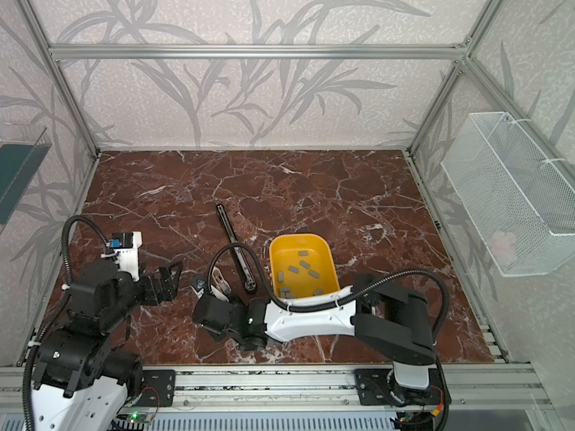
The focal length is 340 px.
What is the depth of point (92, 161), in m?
1.256
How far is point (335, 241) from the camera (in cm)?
100.2
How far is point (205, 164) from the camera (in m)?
1.195
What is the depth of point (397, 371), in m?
0.605
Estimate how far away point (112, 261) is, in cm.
54.8
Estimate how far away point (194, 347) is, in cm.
81.4
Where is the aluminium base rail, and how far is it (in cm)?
(157, 384), 75.6 cm
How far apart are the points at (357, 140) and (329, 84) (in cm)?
29.0
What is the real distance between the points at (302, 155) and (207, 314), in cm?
75.2
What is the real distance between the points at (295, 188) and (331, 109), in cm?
30.4
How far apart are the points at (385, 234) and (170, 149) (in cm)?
79.2
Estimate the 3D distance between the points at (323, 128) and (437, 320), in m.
0.827
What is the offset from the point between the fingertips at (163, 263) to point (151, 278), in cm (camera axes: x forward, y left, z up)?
-10.7, -0.2, 0.0
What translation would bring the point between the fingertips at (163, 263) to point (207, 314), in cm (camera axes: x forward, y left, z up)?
-9.8, -10.3, -7.0
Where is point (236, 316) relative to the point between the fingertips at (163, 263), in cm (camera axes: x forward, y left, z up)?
-6.8, -15.7, -8.6
